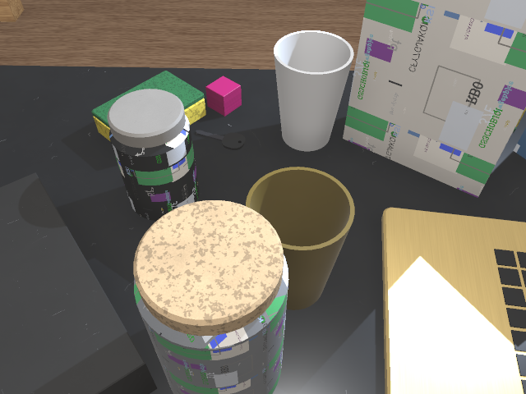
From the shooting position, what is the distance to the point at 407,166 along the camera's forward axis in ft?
1.620

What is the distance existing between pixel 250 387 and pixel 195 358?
2.49 inches

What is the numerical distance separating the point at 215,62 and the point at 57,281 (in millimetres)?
1842

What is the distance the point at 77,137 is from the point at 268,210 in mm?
273

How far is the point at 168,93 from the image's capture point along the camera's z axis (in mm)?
398

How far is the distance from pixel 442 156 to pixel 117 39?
2047mm

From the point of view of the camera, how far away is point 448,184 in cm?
47.7

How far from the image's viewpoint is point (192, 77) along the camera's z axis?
1.965ft

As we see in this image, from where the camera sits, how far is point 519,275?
0.394 meters

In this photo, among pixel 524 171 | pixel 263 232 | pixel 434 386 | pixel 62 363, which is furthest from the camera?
pixel 524 171

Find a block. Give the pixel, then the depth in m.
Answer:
[223, 95], 0.528 m

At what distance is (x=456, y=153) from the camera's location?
44.8 cm

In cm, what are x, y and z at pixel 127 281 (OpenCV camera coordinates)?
(-11.5, 7.2, 40.5)

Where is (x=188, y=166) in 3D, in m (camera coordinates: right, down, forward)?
(-0.065, -0.027, 0.413)

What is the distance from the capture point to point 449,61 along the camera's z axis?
0.396 m

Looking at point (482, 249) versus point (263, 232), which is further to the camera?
point (482, 249)

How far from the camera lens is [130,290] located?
15.68 inches

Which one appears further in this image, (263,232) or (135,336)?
(135,336)
